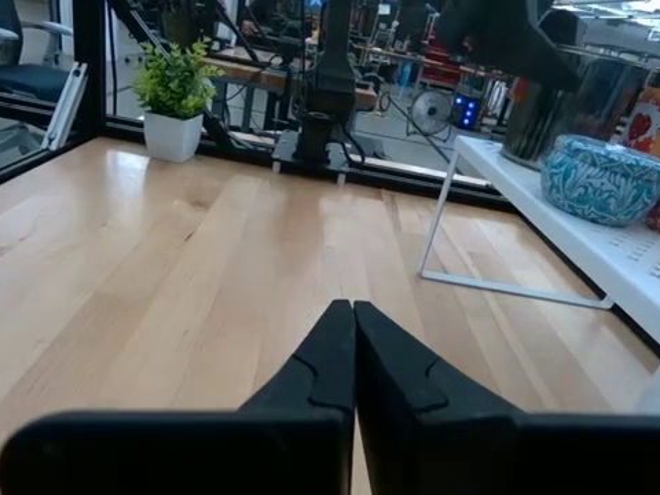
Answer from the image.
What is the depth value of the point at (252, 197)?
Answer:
It's about 59.5 cm away.
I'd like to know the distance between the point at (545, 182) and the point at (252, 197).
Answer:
39.8 cm
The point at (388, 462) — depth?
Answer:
Roughly 7.4 cm.
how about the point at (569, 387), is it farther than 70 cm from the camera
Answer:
No.
